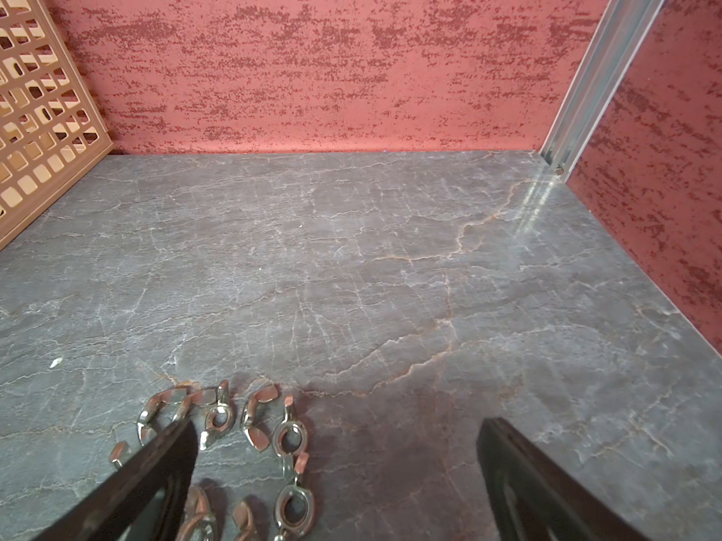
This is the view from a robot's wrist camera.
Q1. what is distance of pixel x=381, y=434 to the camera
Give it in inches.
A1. 6.9 inches or so.

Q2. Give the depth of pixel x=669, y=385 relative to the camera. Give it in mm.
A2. About 207 millimetres.

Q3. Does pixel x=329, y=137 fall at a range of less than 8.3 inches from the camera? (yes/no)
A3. no

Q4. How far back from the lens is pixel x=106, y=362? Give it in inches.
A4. I'd estimate 7.7 inches.

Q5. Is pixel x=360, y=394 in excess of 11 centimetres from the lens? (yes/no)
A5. yes

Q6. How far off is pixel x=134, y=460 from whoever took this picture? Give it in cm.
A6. That's 7.2 centimetres.

